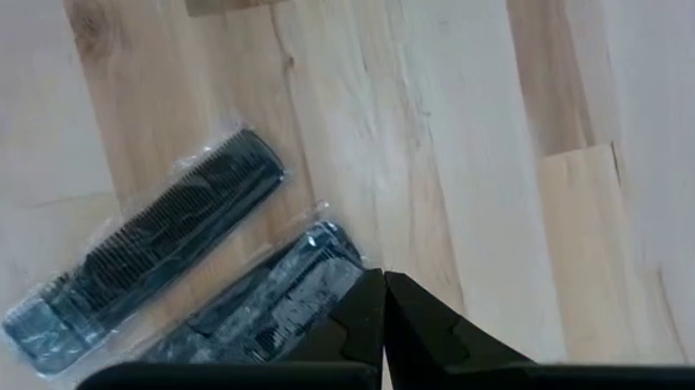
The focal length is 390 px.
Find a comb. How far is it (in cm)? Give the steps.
Position in the image: (62, 322)
Opposite edges: (21, 353), (273, 152)
Size in pixels = √((273 - 21)² + (353 - 152)²) = 322 px
Physical size ≈ 12.7 cm
Distance = focal length × physical size / size in pixels = 390 × 12.7 / 322 = 15.4 cm
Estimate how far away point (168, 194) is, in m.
0.155
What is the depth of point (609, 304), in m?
0.181
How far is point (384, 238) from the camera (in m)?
0.167
